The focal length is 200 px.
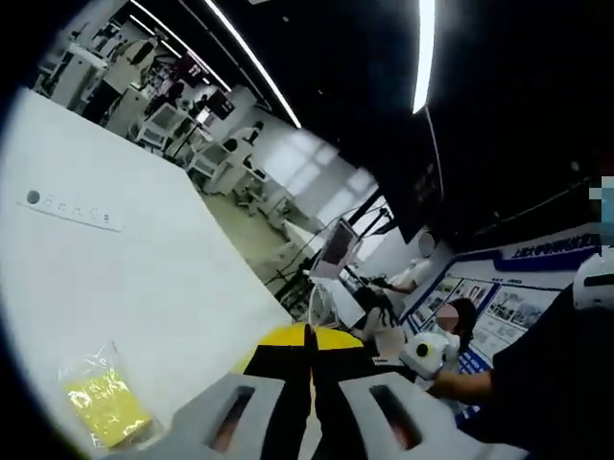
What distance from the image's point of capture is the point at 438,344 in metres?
0.233

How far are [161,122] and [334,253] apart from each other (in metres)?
2.533

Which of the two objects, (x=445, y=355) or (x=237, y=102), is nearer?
(x=445, y=355)

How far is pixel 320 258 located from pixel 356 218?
26.7 cm

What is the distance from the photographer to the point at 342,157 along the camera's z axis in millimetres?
5194

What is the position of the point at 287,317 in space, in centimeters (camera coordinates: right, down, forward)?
(-7.6, 27.8, 60.1)

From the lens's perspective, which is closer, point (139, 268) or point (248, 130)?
point (139, 268)

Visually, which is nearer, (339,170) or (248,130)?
(248,130)

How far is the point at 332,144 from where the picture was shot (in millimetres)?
5291

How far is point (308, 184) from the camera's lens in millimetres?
5242

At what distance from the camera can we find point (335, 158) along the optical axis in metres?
5.232

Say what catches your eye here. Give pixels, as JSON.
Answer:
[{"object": "square block", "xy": [101, 407]}]

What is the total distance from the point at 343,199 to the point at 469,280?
3.461m

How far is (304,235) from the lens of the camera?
241.2 cm

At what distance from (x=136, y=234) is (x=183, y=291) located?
0.183 m

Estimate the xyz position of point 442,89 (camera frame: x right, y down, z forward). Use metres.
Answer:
(1.370, -1.466, 1.388)

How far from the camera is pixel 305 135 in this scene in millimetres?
5511

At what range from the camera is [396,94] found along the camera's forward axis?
84.84 inches
